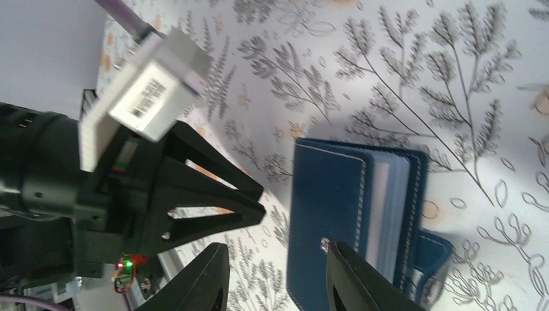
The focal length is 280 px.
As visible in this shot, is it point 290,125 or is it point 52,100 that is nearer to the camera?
point 290,125

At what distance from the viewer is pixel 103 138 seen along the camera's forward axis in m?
0.136

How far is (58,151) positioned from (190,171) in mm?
67

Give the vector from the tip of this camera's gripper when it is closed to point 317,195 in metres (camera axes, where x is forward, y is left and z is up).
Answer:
(0.055, -0.021, 0.014)

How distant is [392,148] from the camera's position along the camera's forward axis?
0.151 meters

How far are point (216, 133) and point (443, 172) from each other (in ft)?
0.617

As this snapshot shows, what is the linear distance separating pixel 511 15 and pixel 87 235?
21.1 centimetres

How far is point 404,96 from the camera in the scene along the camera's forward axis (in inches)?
5.71

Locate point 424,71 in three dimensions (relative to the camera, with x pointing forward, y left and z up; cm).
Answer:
(13.8, -7.4, 4.3)

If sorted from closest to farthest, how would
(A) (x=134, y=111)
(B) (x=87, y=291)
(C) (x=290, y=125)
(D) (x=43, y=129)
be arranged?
1. (A) (x=134, y=111)
2. (D) (x=43, y=129)
3. (C) (x=290, y=125)
4. (B) (x=87, y=291)

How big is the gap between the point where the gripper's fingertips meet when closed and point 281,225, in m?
0.118

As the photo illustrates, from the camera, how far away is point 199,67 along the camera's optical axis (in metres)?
0.122

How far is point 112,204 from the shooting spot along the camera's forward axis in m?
0.129

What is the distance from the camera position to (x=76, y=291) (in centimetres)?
66.9

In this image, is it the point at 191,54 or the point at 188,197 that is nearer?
the point at 191,54

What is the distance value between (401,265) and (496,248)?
0.043 metres

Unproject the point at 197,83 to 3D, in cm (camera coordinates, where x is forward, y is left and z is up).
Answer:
(11.9, 3.4, 3.2)

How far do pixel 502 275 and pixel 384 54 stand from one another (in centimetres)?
12.0

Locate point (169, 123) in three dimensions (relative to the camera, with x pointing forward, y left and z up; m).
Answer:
(0.129, 0.049, 0.016)

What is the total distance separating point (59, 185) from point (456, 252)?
0.660 ft

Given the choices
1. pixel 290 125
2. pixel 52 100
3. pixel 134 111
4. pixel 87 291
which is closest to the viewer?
pixel 134 111

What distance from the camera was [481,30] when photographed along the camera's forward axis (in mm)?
121

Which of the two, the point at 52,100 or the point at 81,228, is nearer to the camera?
the point at 81,228

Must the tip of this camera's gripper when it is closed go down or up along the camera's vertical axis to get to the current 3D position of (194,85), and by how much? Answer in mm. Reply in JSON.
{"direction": "up", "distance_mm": 65}

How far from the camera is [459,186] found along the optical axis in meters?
0.131

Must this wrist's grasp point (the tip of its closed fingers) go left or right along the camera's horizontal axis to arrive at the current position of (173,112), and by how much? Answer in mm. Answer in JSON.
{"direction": "left", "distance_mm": 48}

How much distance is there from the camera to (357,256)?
0.256ft
